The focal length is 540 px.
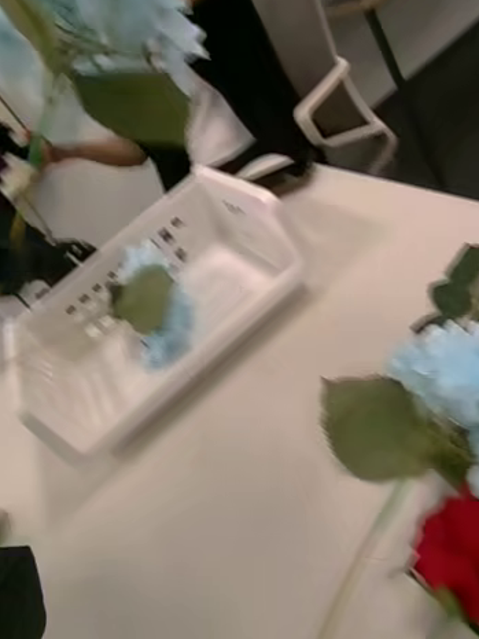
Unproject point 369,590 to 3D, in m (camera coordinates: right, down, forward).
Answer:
(0.089, 0.185, 0.372)

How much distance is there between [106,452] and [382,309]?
36.0 centimetres

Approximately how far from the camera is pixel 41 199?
7.642 feet

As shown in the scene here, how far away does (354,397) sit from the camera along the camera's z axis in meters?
0.455

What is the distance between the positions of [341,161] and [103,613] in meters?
1.220

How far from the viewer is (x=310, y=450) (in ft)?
1.584

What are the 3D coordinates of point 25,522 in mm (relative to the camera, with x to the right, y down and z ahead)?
(-248, 235, 646)

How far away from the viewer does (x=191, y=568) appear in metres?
0.469

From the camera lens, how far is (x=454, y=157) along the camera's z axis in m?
1.975

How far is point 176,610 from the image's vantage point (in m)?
0.448

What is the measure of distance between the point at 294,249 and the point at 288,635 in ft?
1.255

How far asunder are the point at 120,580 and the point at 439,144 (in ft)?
6.713

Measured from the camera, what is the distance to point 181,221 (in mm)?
825

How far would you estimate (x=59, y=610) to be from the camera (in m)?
0.522

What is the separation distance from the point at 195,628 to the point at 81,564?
0.557ft

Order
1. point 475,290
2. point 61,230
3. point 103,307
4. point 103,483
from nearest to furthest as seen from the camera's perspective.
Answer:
point 475,290 → point 103,483 → point 103,307 → point 61,230

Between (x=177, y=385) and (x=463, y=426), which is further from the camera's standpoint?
(x=177, y=385)

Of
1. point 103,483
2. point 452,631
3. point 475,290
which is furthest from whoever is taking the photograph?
point 103,483

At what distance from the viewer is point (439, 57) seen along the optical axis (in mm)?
2571

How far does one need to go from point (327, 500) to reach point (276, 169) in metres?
0.625

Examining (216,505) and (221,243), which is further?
(221,243)

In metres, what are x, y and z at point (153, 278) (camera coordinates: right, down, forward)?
(-0.109, -0.053, 0.687)
